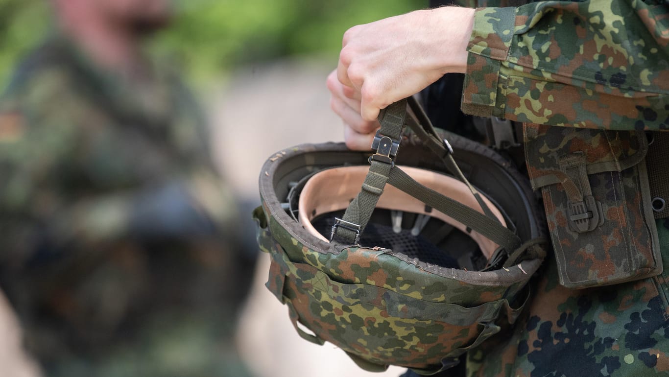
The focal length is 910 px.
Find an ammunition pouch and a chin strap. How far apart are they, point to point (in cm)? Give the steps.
Ammunition pouch: at (595, 203), depth ≈ 88.0 cm
Chin strap: at (409, 185), depth ≈ 92.5 cm
Gap across the image ≈ 17.7 cm
Depth gap = 92.5 - 88.0 = 4.5 cm
Total distance = sqrt(gap across the image^2 + depth gap^2) = sqrt(17.7^2 + 4.5^2) = 18.3 cm
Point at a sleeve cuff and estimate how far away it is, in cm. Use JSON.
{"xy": [487, 60], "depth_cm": 83.0}
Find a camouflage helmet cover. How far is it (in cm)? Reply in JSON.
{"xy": [393, 279], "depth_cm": 85.9}
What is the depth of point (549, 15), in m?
0.818
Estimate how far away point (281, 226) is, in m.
0.911
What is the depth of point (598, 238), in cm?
88.1
